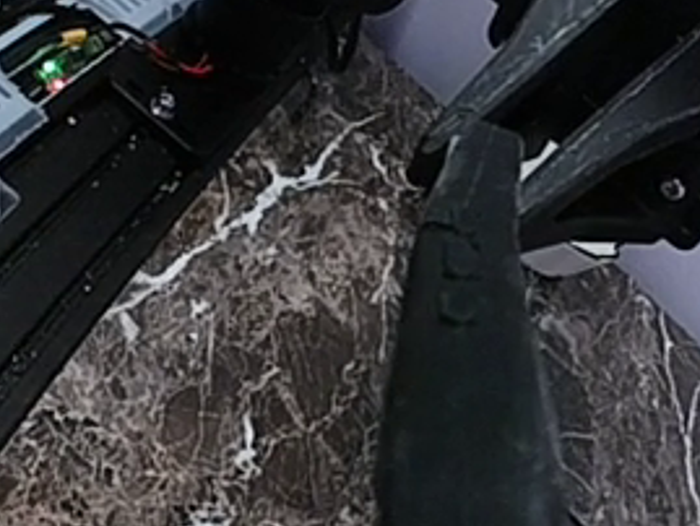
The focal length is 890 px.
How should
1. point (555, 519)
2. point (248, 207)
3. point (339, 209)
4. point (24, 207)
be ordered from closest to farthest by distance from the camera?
point (555, 519) < point (24, 207) < point (248, 207) < point (339, 209)

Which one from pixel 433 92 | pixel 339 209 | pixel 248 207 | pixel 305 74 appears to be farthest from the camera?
pixel 433 92

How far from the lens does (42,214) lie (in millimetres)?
376

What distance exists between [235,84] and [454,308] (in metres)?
0.456

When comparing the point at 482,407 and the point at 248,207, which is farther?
the point at 248,207

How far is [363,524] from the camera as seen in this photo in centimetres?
39.1

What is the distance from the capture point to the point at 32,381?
0.330 metres

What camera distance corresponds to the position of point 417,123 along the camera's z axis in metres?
0.640

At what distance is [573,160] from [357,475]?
0.863 feet

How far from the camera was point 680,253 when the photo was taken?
753mm

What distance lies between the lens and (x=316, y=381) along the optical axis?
425 mm

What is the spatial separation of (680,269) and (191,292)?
0.515m

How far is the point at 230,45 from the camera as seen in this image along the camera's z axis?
498mm

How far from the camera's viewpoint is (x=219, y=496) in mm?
352

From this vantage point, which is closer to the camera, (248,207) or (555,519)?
(555,519)

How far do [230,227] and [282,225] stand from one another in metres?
0.036

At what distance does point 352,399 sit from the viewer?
17.01 inches

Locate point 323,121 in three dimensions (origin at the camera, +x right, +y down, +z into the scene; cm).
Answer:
(-1.7, -9.0, 56.1)

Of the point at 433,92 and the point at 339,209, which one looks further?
the point at 433,92

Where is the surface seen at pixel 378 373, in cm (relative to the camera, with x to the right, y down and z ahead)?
(1.5, 5.7, 45.5)

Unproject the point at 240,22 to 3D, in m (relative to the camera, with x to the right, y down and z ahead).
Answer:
(-0.063, -0.134, 0.487)

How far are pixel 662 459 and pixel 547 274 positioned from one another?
15.5 cm

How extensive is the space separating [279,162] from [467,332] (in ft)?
1.472
